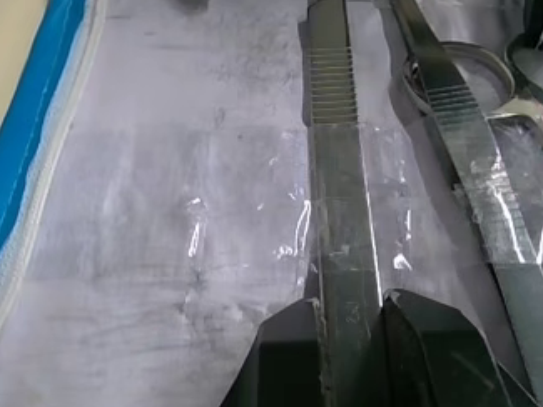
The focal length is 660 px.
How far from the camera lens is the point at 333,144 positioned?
0.13m

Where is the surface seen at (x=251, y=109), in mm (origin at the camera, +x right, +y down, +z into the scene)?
(-4, -19, 135)

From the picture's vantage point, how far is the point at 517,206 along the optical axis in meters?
0.11

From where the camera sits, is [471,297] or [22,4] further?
[22,4]

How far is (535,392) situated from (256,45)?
9.3 centimetres

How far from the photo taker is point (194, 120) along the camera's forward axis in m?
0.13

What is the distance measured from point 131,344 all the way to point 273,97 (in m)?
0.06

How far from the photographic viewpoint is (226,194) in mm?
119

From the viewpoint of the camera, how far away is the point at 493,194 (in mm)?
115

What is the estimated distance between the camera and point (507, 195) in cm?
11.5

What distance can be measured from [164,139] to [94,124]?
0.01 m

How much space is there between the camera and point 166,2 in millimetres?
158

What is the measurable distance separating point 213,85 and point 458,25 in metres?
0.06

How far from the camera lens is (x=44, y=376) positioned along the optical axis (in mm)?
98

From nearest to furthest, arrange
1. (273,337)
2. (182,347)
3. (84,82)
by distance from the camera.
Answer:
(273,337) → (182,347) → (84,82)

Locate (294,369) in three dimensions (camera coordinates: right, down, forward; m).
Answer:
(0.003, 0.018, 0.072)

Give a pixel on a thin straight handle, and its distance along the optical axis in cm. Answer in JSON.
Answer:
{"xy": [333, 167], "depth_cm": 12.2}
